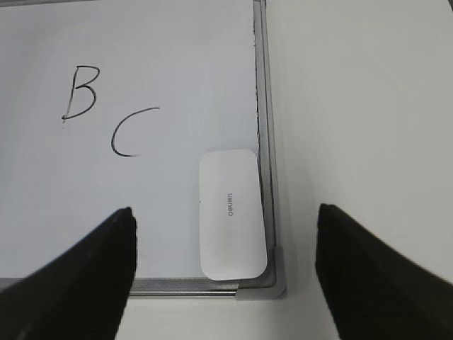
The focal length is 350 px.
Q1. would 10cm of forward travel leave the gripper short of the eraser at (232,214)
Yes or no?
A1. yes

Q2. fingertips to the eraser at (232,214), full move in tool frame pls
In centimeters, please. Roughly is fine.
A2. It's 1cm right, 12cm down and 19cm forward.

